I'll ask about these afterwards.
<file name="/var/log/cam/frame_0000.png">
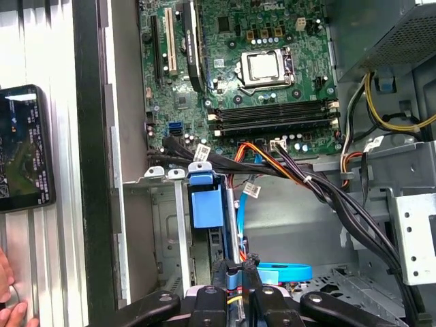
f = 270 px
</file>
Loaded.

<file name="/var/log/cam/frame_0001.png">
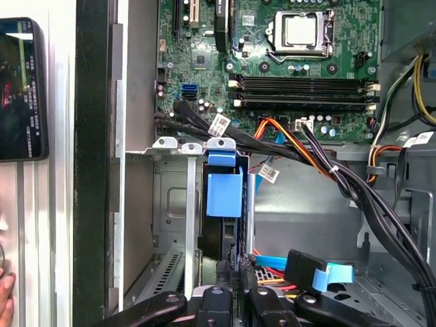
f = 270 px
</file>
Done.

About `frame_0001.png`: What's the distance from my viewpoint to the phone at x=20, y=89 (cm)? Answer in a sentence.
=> It's about 31.2 cm away.
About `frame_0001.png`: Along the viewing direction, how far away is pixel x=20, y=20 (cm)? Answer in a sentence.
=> Pixel x=20, y=20 sits about 30.8 cm away.
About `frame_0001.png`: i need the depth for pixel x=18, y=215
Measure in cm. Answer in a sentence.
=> It's about 33.2 cm away.
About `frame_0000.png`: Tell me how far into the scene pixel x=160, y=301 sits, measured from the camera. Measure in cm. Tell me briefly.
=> Estimated at 10.4 cm.
